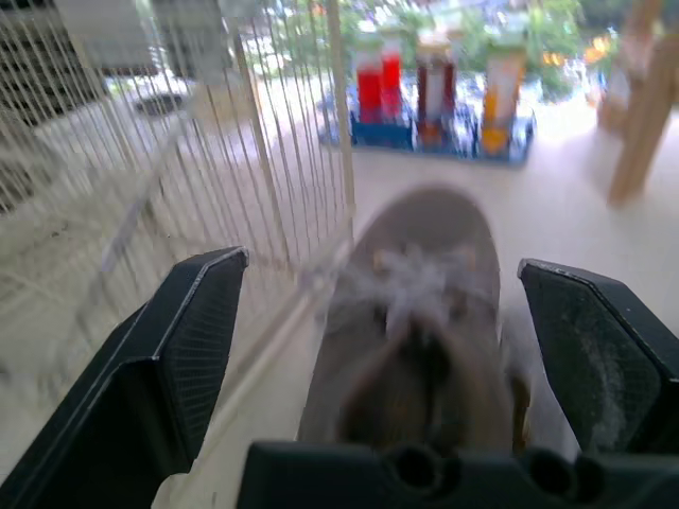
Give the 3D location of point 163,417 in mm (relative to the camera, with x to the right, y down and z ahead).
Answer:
(-28, 25, 65)

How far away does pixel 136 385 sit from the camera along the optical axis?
6.1 cm

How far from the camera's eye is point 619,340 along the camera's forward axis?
0.221ft

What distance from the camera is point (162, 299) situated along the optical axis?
0.072 m

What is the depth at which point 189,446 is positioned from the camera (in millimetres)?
70

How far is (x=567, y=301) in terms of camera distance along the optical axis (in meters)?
0.083

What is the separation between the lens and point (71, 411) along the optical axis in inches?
2.19

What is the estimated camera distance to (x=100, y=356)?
6.2 cm

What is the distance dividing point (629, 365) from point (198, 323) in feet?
0.234

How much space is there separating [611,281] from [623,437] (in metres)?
0.028

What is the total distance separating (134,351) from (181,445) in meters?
0.020

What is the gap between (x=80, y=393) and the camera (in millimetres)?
57

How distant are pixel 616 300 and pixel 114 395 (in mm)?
83

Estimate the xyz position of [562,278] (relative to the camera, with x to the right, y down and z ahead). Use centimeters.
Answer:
(4.7, 0.4, 8.6)

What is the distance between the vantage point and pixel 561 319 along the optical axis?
0.279ft

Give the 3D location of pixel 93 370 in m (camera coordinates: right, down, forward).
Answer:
(-0.036, 0.016, 0.060)
